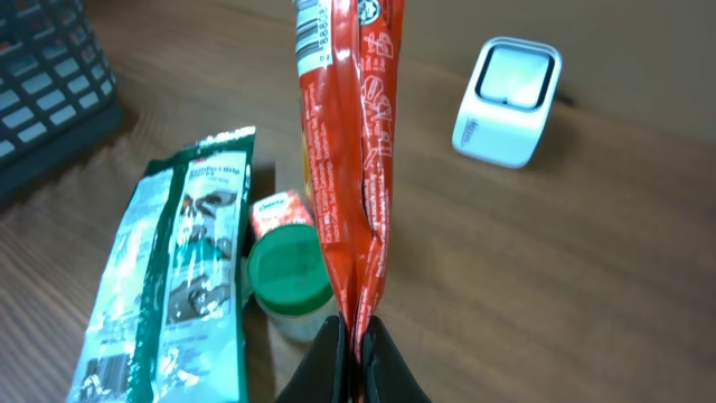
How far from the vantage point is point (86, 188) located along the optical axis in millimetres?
422

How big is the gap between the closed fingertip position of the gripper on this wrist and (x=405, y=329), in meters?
0.233

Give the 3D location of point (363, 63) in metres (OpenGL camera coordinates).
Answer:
(0.002, 0.032, -0.084)

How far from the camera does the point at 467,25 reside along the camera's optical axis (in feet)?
1.623

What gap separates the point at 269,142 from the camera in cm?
46.1

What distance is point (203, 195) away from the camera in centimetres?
34.4

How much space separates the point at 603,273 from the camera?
0.336m

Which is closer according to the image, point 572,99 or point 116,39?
point 572,99

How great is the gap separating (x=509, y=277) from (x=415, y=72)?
1.126ft

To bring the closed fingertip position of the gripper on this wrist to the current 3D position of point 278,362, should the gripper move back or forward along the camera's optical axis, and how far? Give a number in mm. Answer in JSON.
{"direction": "forward", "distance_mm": 202}

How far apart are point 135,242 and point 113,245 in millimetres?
65

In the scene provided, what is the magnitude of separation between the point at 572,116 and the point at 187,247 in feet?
1.588

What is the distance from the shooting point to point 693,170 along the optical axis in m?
0.411

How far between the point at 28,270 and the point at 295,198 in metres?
0.273

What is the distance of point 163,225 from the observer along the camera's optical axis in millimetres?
330

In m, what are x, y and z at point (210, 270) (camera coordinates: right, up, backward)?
(-0.117, -0.057, -0.296)

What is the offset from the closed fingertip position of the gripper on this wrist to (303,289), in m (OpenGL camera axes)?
(-0.034, -0.025, -0.152)

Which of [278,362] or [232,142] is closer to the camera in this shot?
[278,362]

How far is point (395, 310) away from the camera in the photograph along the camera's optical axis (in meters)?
0.321

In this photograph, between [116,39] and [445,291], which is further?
[116,39]

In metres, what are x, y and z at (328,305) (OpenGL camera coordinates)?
(-0.019, -0.075, -0.261)

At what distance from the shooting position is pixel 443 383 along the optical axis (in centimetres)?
28.3

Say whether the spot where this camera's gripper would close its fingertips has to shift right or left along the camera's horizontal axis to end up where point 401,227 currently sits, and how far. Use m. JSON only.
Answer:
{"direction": "right", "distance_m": 0.048}

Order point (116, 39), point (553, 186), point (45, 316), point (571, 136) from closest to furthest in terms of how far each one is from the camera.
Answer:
point (45, 316) → point (553, 186) → point (571, 136) → point (116, 39)

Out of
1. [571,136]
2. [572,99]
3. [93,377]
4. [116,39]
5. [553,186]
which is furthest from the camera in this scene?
[116,39]

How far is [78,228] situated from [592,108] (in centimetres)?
64.0

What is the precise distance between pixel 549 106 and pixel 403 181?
0.174m
